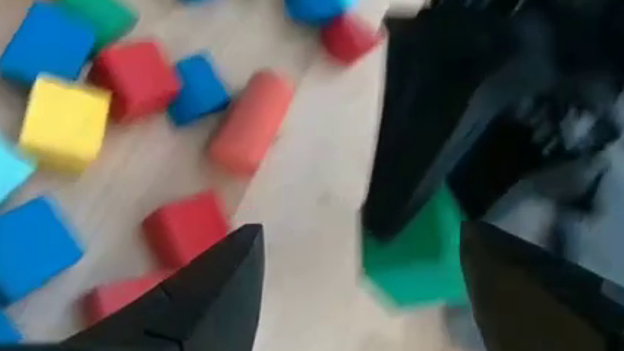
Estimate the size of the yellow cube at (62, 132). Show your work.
Actual span ~ 3.6 cm
Endpoints: (54, 166), (74, 84)
Span in pixels = sqrt((74 - 54)**2 + (166 - 84)**2) = 84 px
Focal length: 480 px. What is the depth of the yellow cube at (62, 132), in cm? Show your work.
Depth = focal length * actual span / span in pixels = 480 * 3.6 / 84 = 20.6 cm
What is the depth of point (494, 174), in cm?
19.2
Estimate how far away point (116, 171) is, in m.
0.233
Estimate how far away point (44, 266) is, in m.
0.176
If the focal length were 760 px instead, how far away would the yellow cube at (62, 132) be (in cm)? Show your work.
Depth = focal length * actual span / span in pixels = 760 * 3.6 / 84 = 32.6 cm
